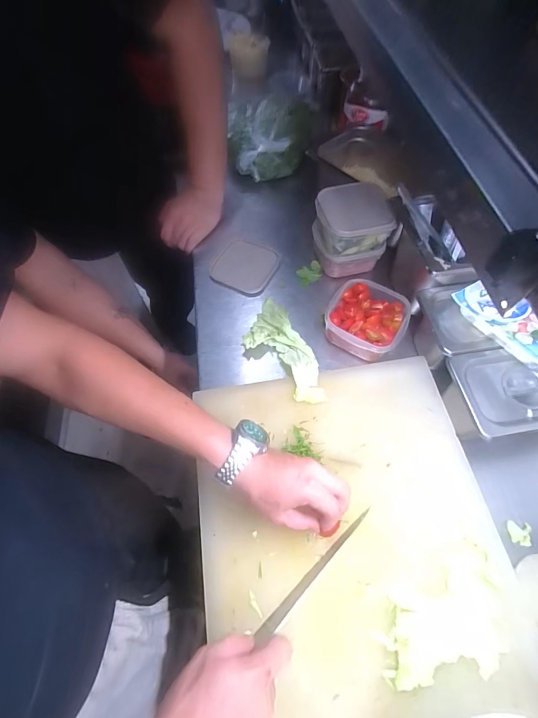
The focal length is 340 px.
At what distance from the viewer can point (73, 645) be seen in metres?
0.28

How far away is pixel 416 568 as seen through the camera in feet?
1.28

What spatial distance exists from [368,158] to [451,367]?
509 millimetres

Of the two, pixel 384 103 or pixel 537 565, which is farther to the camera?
pixel 384 103

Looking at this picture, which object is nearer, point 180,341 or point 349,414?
point 349,414

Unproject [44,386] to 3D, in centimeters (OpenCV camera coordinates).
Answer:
(-22.0, 2.7, 33.7)

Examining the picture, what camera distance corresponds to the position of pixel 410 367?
1.636ft

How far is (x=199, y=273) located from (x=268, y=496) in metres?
0.44

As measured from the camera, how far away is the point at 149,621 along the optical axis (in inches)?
16.05

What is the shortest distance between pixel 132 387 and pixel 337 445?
0.889 feet

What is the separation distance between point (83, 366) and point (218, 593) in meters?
0.29

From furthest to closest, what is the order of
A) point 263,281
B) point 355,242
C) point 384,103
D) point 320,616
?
point 384,103 → point 263,281 → point 355,242 → point 320,616

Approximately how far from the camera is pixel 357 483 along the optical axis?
17.18 inches

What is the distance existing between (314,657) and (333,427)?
251 mm

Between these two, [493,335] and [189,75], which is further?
[189,75]

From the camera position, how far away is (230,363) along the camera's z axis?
0.55 meters

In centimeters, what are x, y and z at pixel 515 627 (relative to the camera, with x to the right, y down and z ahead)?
(26.1, 28.4, 36.3)

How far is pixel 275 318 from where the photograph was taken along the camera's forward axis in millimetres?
559

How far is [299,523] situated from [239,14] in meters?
1.55

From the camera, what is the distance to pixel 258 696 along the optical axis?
0.28 metres

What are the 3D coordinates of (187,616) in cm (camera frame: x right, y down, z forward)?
(-12.2, 38.5, 51.5)

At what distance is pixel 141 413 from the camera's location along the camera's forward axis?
14.32 inches

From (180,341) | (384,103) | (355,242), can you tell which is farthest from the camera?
(180,341)
